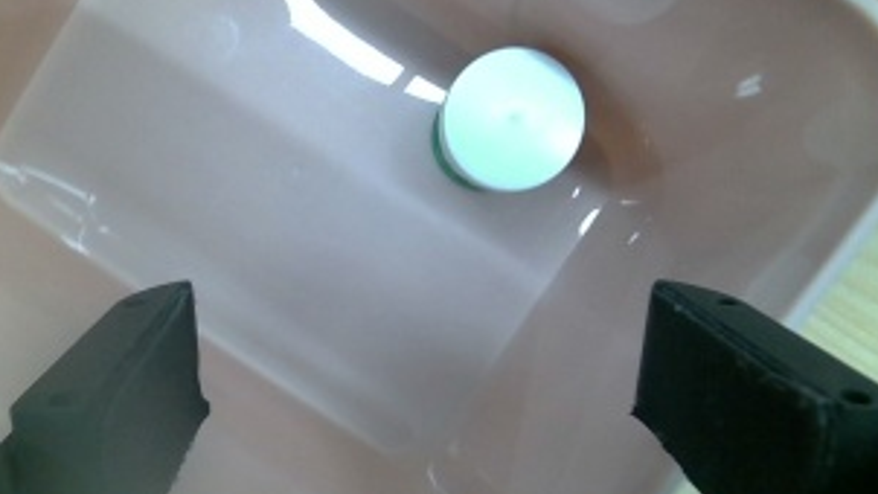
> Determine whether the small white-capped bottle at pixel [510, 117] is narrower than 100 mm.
Yes.
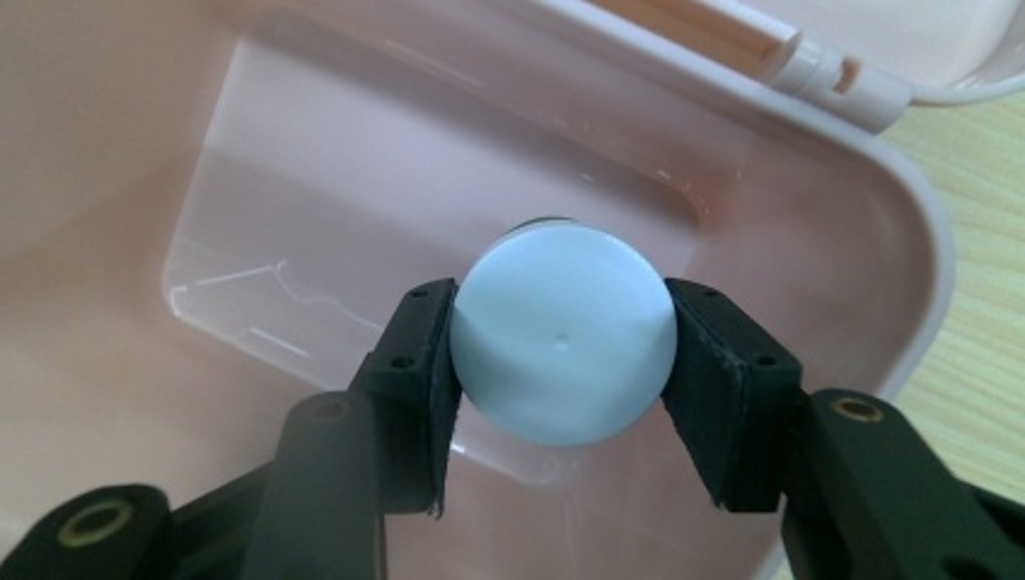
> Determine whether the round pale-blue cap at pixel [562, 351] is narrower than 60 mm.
Yes.
